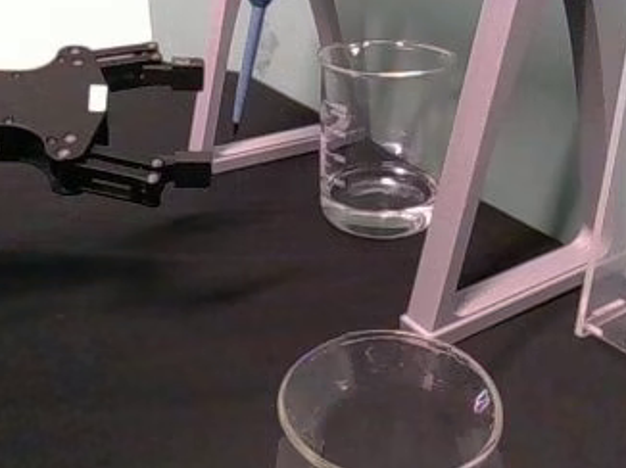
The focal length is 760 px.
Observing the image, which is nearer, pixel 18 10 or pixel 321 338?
pixel 321 338

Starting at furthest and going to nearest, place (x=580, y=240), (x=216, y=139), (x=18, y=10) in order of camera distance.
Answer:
(x=18, y=10) > (x=216, y=139) > (x=580, y=240)

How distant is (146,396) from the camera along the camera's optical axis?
375 millimetres

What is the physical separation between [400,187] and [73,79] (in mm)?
224

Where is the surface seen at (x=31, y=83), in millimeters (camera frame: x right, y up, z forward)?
(-140, 75, 382)

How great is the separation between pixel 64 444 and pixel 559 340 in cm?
25.8

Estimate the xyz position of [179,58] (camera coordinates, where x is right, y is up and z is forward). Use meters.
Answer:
(-0.073, 0.097, 0.421)

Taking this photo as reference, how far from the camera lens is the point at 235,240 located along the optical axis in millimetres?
513

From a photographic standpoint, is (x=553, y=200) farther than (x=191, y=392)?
Yes

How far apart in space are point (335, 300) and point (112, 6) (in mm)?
758

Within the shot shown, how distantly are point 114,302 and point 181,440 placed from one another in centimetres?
12.8

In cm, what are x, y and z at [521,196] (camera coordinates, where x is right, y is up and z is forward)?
(15.1, 2.7, 54.0)

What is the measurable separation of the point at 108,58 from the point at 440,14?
0.874 feet

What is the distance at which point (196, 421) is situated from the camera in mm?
359

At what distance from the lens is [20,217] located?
1.790 ft

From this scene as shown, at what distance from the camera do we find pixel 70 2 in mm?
1024

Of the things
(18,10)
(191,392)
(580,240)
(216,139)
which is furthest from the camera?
(18,10)

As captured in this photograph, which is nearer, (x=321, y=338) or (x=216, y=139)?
(x=321, y=338)

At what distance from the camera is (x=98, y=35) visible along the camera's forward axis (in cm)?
106.2

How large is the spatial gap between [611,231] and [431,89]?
0.149m

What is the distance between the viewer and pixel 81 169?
364 millimetres

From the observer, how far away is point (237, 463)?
335mm

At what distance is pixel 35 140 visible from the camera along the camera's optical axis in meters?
0.367
